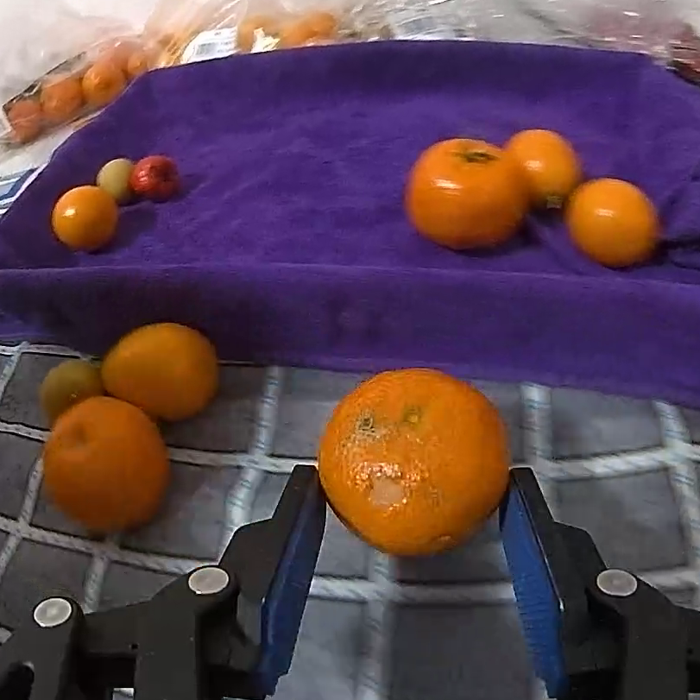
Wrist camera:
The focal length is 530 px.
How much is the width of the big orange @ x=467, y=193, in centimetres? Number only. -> 4.5
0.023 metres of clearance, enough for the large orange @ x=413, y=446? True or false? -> false
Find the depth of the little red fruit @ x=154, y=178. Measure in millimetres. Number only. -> 231
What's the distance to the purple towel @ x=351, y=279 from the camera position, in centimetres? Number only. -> 15.0
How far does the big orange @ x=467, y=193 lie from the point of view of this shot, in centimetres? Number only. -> 17.8
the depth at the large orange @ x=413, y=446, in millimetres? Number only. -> 102
